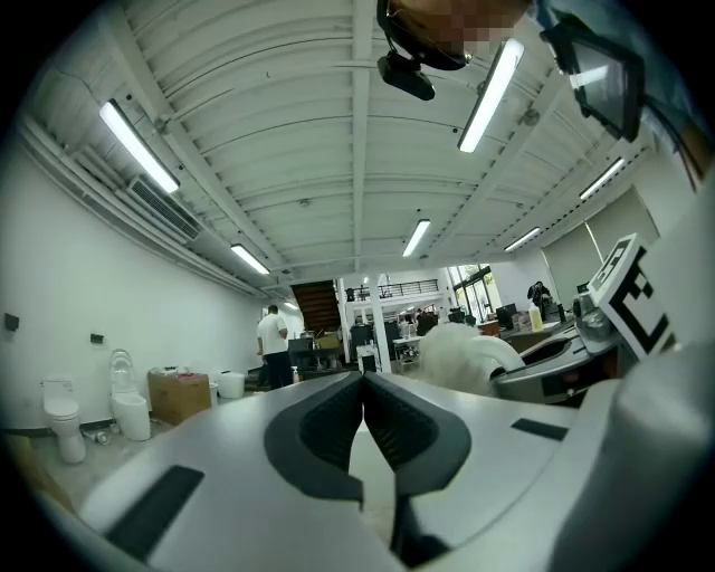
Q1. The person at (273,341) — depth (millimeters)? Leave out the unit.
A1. 2585

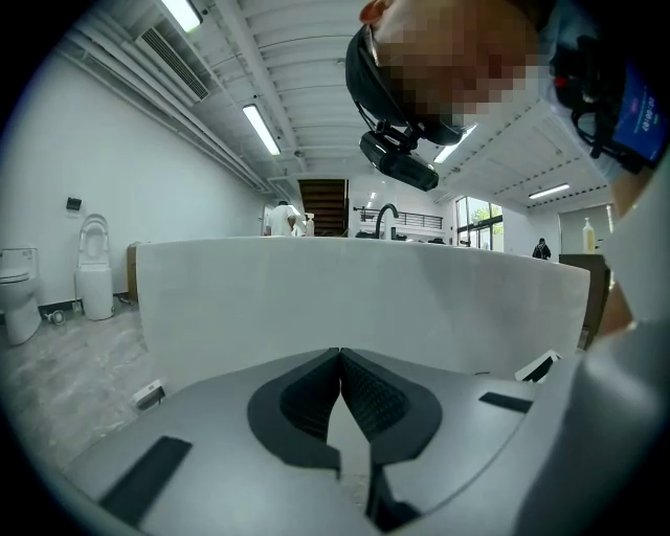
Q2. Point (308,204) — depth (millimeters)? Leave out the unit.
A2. 4664

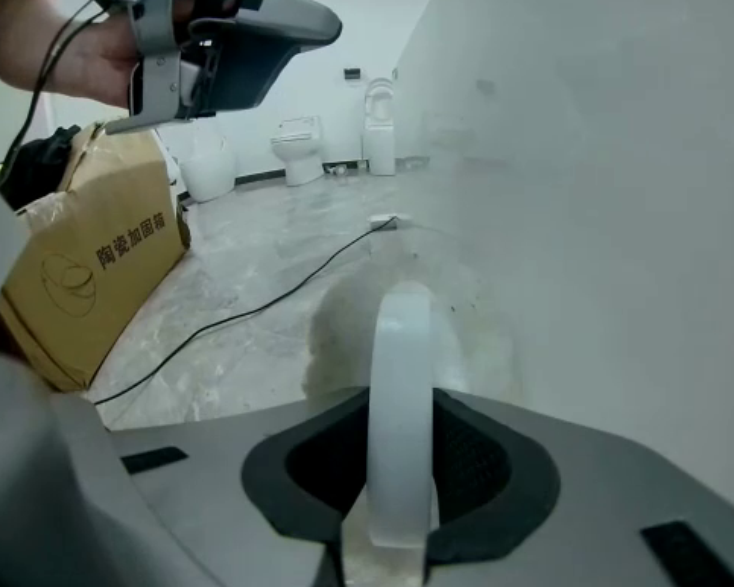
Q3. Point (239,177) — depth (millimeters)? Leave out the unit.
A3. 2538

